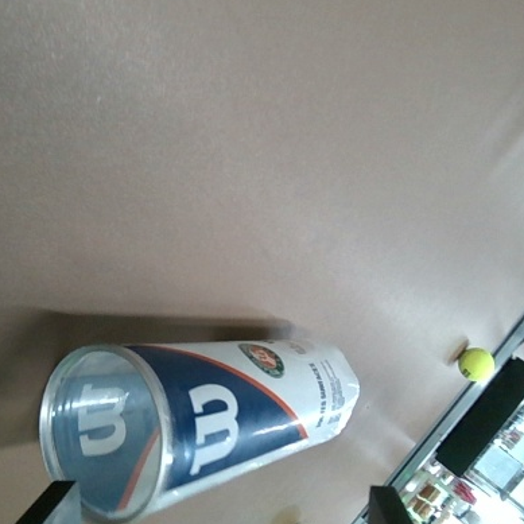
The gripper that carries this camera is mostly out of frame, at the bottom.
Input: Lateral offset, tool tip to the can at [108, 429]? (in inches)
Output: left by 2.4 inches
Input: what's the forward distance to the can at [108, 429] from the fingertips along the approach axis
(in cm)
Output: 8.4 centimetres
